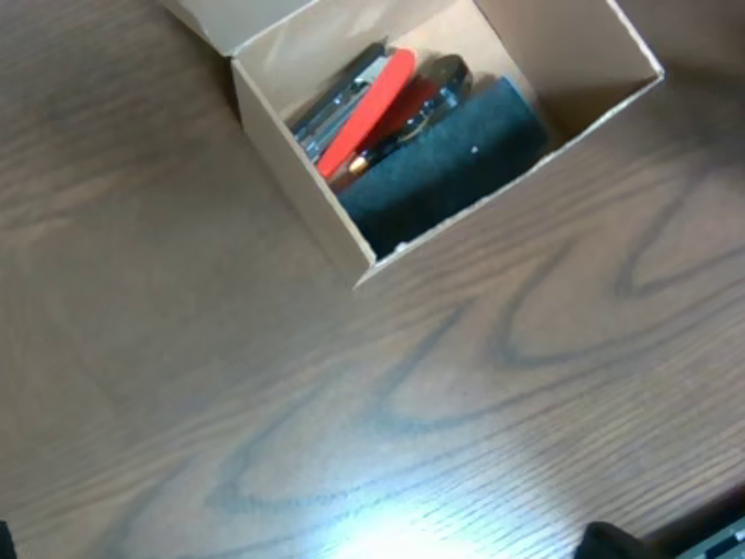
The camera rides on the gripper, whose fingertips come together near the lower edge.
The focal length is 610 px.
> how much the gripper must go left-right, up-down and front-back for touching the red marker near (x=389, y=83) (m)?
Right by 0.066 meters / up by 0.047 meters / forward by 0.362 meters
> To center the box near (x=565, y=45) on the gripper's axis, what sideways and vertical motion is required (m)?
Right by 0.169 meters / up by 0.070 meters
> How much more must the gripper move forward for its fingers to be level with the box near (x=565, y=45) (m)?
0.340 meters
